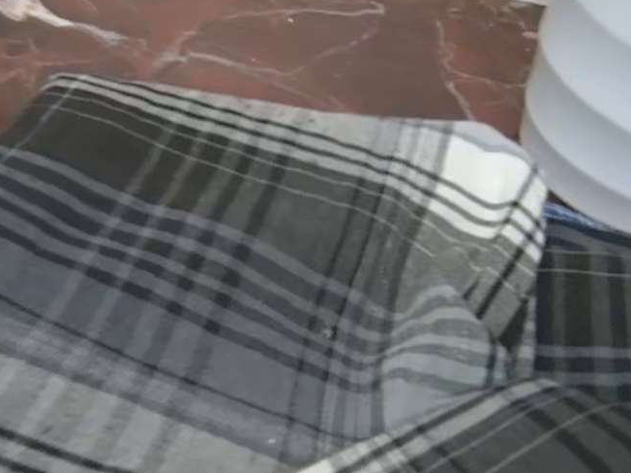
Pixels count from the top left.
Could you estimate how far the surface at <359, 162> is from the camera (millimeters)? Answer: Around 207 mm.
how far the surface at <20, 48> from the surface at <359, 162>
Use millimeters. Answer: Around 179 mm.
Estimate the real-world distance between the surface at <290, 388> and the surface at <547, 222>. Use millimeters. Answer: Around 106 mm.
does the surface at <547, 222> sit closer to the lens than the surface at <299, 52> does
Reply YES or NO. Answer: YES.
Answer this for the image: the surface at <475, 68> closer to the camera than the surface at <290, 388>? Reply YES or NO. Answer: NO.
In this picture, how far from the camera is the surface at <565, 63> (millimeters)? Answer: Around 266 mm.
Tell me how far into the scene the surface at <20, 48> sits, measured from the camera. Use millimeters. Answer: Around 295 mm.
